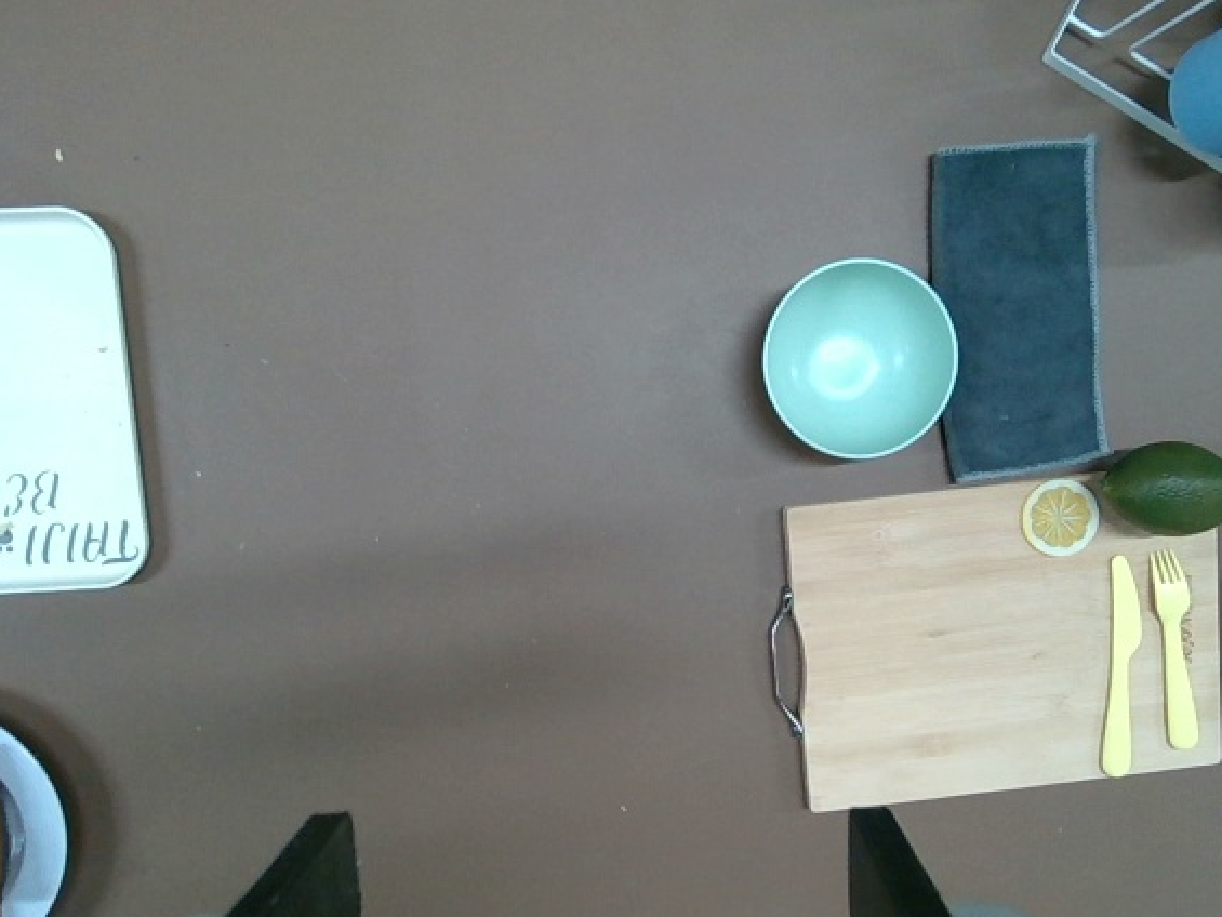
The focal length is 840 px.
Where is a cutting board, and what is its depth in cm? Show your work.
Location: (950, 656)
Edges: (802, 659), (1219, 616)
Apparent size = sqrt((1219 - 802)^2 + (659 - 616)^2) = 419 px
Actual size ≈ 32.5 cm
Depth = focal length * actual size / apparent size = 840 * 32.5 / 419 = 65.2 cm
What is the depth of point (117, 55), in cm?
56.9
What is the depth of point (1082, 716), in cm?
63.9
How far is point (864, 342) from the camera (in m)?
0.60
